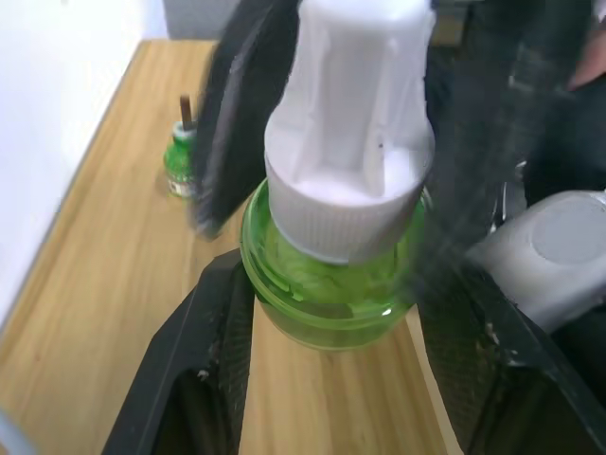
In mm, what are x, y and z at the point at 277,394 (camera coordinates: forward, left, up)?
(200, 13, -92)

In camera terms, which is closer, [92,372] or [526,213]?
[92,372]

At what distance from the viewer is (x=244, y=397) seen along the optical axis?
70mm

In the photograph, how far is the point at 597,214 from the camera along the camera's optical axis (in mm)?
300

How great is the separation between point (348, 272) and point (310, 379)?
15.8cm

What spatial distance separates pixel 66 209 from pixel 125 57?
0.768 feet

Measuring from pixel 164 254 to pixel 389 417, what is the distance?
0.572 feet

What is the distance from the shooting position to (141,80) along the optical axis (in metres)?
0.415

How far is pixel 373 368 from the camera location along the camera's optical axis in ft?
0.699

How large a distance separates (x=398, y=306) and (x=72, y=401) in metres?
0.196

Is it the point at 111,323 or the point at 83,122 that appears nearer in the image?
the point at 111,323

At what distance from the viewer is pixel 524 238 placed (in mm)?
332

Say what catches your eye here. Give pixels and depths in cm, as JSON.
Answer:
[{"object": "new bottle", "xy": [332, 275], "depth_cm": 7.0}]

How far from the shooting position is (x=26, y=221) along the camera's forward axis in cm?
24.1

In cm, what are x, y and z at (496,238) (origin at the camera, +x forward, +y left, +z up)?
(35.6, -19.0, -1.3)

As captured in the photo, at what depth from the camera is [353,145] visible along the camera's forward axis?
0.175 feet

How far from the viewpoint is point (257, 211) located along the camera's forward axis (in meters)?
0.072

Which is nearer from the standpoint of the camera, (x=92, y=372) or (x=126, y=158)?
(x=92, y=372)
